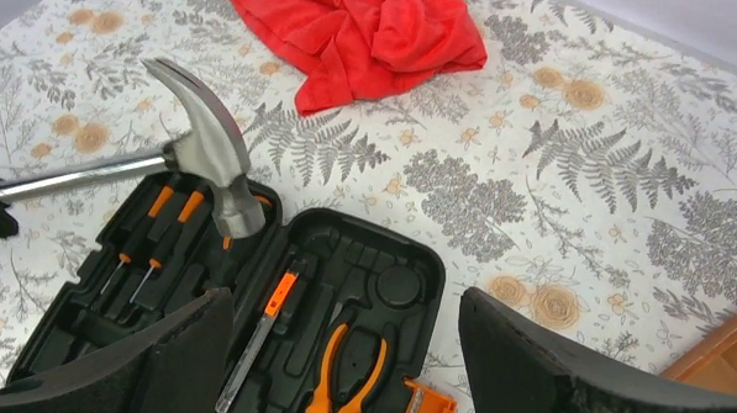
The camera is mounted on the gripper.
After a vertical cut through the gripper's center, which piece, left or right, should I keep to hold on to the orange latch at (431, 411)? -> right
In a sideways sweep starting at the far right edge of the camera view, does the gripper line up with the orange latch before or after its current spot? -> before
